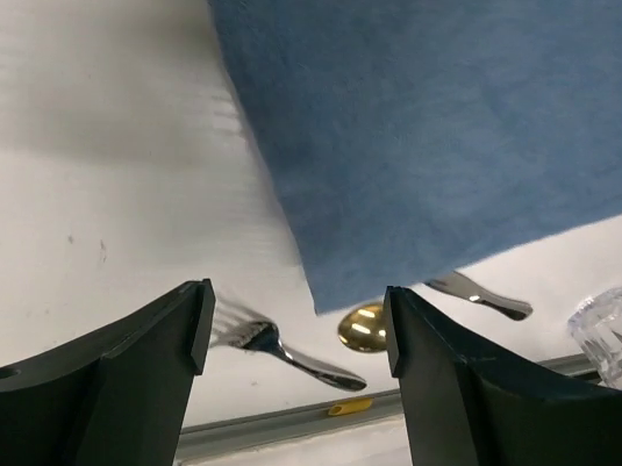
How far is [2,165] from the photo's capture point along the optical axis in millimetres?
144

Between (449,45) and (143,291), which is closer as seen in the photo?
(449,45)

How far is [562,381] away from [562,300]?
37.7 centimetres

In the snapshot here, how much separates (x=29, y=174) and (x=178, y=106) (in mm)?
54

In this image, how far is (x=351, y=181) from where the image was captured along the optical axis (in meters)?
0.20

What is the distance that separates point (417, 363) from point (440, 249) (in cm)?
15.6

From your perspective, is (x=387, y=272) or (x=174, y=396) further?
(x=387, y=272)

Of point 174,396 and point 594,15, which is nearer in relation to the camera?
point 174,396

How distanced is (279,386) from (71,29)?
0.26 m

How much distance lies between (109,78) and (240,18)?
0.04 m

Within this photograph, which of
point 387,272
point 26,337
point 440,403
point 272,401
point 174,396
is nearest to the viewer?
point 440,403

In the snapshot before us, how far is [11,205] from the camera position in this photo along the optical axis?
0.505ft

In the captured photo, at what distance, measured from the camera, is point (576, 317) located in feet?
1.44

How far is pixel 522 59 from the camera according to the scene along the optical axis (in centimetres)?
18.4

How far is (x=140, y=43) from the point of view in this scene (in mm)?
135

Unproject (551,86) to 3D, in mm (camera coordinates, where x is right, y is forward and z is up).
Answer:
(105, 199, 64)

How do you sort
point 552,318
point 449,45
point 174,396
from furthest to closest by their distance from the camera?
point 552,318 → point 449,45 → point 174,396

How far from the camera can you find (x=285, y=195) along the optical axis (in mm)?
189

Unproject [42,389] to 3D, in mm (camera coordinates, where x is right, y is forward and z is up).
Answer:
(-38, 64, -22)

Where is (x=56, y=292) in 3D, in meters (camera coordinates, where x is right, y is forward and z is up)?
(-0.105, 0.188, -0.025)

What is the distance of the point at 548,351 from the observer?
1.593 feet

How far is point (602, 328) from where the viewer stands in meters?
0.42

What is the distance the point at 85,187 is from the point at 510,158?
189 millimetres
